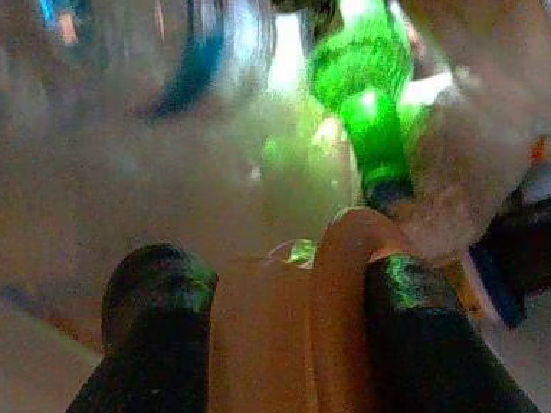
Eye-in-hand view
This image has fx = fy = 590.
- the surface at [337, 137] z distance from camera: 14.5 in
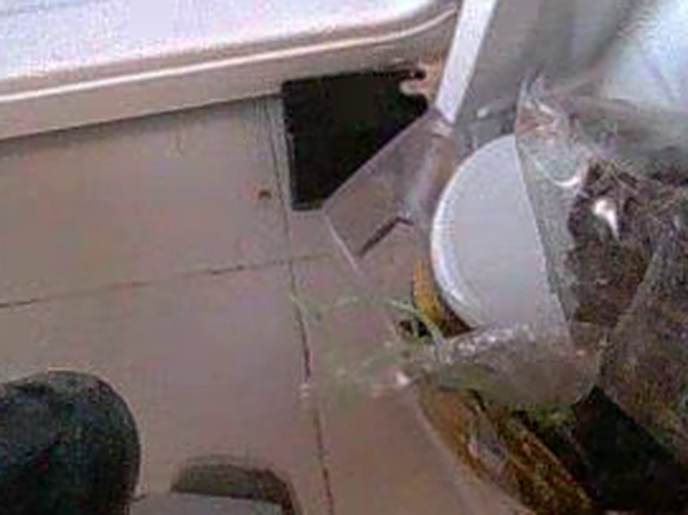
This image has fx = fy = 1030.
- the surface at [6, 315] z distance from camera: 22.1 in
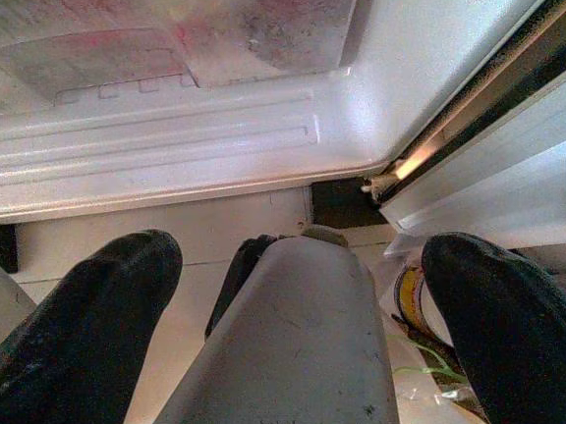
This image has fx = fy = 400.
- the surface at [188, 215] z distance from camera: 21.4 in
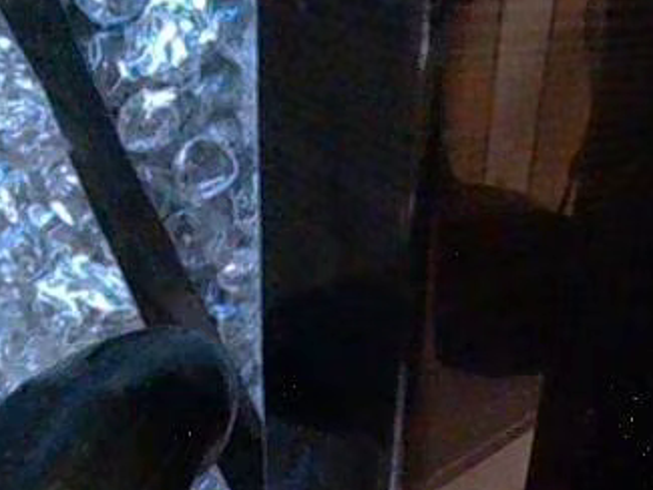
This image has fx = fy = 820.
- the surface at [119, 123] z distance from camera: 4.7 in
